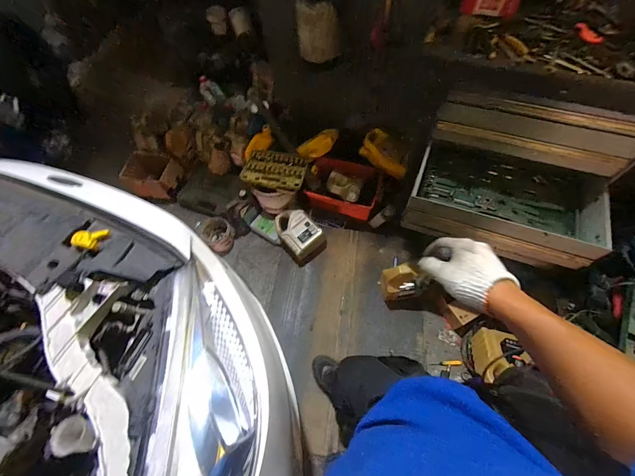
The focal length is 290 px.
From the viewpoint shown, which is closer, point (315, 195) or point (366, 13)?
point (366, 13)

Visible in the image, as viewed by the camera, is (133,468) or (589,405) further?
(133,468)

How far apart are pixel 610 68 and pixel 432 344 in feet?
3.792

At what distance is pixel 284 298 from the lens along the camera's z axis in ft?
5.051

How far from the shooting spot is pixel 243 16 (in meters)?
1.984

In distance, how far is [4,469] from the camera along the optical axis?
19.51 inches

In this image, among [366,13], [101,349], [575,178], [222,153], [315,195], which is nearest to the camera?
[101,349]

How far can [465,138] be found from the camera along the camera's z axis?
1106 millimetres

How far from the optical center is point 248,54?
212.1 centimetres

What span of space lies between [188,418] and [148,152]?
5.991 feet

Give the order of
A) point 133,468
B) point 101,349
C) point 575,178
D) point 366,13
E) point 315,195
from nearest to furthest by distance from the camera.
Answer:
point 133,468 → point 101,349 → point 575,178 → point 366,13 → point 315,195

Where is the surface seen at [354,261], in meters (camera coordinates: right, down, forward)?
(0.202, 0.128, 1.617)

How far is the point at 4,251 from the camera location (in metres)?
0.645

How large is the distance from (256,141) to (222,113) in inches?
13.61

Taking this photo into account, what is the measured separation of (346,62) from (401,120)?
15.42 inches

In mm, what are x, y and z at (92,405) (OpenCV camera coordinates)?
(-386, 287, 502)

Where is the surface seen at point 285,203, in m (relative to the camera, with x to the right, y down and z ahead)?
(-0.185, -0.200, 1.681)

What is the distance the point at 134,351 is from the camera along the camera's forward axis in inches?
22.20

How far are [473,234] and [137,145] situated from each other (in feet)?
6.666

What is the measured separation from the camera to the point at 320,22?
1300 mm

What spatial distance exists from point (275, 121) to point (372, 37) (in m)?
0.701

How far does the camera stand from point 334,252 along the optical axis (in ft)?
5.354

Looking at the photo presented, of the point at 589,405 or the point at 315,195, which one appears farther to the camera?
the point at 315,195
